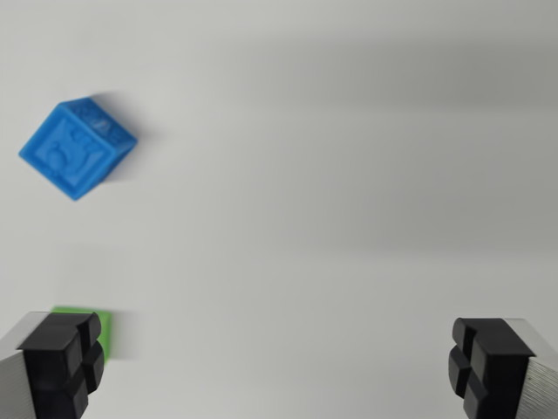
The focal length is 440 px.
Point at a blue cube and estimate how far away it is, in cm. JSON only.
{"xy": [77, 148], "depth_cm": 33.6}
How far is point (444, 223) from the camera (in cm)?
41.4
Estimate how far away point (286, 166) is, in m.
0.39
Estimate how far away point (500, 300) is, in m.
0.44
